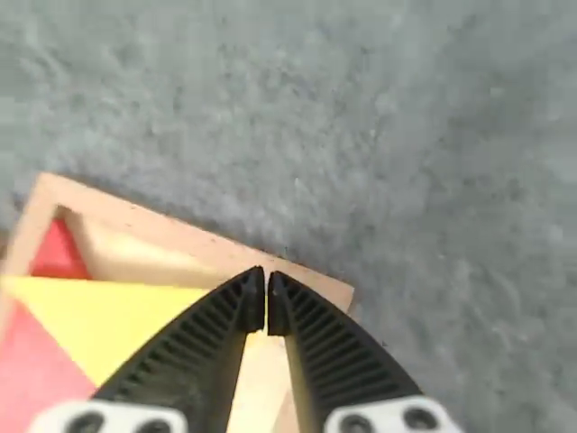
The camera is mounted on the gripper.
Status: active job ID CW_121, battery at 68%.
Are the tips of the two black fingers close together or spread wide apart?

The fingertips are close together.

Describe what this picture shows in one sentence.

A black gripper is over a light wooden tray holding flat yellow and red pieces, on a mottled grey surface.

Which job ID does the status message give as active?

The active job ID is CW_121.

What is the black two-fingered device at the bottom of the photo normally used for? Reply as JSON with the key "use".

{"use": "gripping and picking up objects"}

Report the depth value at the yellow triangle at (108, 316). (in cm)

14.1cm.

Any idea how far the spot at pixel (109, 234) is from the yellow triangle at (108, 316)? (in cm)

2.9cm.

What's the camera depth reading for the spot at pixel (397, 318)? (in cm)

16.2cm.

